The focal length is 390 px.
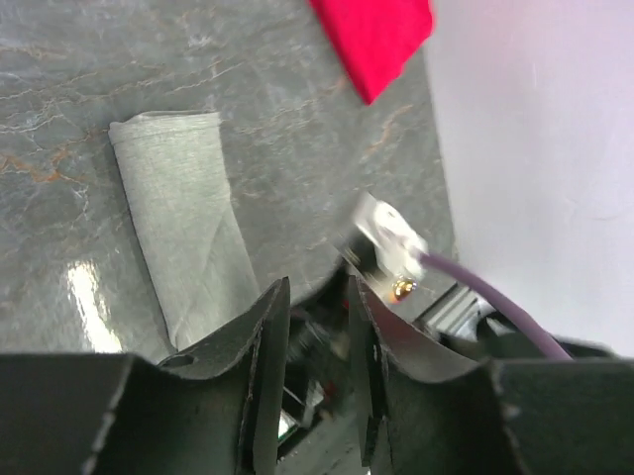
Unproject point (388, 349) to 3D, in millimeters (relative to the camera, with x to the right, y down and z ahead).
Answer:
(14, 23, 82)

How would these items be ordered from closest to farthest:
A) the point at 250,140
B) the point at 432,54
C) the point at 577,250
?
1. the point at 250,140
2. the point at 577,250
3. the point at 432,54

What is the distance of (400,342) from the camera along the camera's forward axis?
0.087m

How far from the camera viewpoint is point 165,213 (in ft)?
1.084

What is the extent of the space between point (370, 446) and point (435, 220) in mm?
637

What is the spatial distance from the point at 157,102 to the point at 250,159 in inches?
4.06

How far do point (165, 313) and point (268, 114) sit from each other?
0.762 feet

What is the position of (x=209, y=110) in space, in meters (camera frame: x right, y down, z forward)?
(-0.107, -0.122, 0.368)

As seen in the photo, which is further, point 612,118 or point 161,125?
point 612,118

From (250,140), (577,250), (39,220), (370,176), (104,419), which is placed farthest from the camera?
(577,250)

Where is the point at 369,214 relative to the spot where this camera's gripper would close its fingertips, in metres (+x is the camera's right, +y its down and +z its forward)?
(0.029, -0.033, 0.077)

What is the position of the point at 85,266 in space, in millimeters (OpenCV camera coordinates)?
(-174, 20, 283)

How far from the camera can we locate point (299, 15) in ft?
1.533

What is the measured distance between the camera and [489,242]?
2.453ft

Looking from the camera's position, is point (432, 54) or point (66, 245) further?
point (432, 54)

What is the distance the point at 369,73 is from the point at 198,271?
1.175 feet

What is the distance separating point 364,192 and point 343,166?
0.053 meters

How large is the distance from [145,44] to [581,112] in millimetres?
618

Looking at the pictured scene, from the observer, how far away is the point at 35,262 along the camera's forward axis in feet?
0.856

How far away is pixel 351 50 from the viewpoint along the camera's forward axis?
1.659 feet

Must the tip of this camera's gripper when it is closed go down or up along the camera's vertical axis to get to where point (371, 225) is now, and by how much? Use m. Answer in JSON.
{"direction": "up", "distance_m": 0.026}

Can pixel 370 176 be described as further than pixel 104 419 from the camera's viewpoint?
Yes

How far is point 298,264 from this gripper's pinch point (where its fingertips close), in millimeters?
295

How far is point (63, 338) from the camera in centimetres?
27.1

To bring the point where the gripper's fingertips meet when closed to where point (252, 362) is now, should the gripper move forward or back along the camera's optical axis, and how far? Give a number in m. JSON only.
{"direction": "back", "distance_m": 0.071}

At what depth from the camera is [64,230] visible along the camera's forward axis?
27.5 cm

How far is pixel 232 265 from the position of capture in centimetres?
37.7
